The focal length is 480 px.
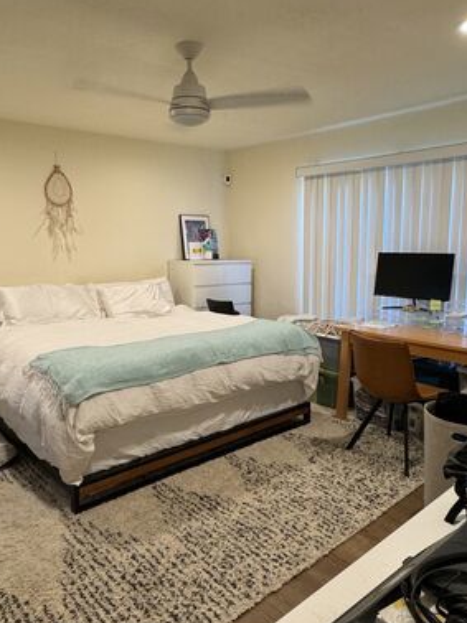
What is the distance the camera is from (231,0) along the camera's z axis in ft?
6.65

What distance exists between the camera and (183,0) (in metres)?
2.02

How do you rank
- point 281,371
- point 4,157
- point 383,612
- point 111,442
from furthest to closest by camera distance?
point 4,157 > point 281,371 > point 111,442 > point 383,612

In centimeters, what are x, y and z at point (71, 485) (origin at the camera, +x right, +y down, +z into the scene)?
(-82, 87, 237)

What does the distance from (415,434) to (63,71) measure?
10.6 ft

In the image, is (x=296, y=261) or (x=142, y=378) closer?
(x=142, y=378)

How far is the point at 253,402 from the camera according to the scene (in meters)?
3.20

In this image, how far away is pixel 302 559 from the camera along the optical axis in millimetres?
2099

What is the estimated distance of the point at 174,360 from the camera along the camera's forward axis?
8.90 ft

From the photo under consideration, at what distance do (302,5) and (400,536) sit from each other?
6.83 ft

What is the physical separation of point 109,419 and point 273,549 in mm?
974

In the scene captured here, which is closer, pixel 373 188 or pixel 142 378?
pixel 142 378

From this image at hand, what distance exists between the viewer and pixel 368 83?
3.19 metres

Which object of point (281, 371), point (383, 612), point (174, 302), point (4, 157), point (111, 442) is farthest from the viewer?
point (174, 302)

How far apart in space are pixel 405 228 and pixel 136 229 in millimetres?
2463

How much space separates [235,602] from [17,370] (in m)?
1.69

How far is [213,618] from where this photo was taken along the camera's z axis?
5.82 feet

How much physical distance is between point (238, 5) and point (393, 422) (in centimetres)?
283

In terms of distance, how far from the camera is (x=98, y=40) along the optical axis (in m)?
2.36

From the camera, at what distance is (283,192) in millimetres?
4899

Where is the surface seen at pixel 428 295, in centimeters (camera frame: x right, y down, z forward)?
(143, -11, 368)

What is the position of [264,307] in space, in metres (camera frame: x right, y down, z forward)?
(0.32, -0.04, 5.32)

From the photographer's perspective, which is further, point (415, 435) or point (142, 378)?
point (415, 435)
